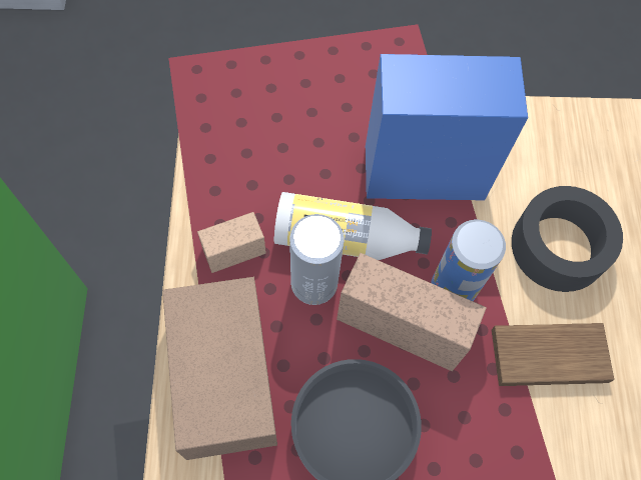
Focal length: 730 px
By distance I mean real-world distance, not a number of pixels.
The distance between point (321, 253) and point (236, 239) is 13 cm.
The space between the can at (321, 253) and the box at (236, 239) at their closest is 4 cm.
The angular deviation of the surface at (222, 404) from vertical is 90 degrees.
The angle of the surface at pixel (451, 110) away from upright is 88 degrees.
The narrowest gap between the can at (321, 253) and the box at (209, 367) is 4 cm.
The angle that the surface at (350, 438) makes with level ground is 0 degrees.
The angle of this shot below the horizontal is 66 degrees.
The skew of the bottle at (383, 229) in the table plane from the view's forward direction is 85 degrees.
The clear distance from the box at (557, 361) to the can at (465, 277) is 4 cm.
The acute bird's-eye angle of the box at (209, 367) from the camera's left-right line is 81 degrees.
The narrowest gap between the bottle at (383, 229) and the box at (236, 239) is 1 cm.
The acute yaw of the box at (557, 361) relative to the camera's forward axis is 84 degrees.
